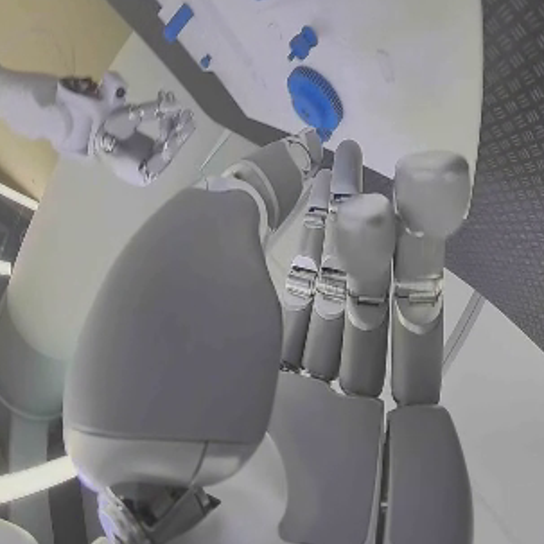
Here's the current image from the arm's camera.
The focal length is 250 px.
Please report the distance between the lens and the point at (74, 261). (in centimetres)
around 105.0 cm
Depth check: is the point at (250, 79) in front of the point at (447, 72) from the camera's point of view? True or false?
false
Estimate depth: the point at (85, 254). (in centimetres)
around 107.1 cm
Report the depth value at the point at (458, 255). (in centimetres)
around 24.7 cm
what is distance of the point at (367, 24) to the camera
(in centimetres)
around 10.7 cm
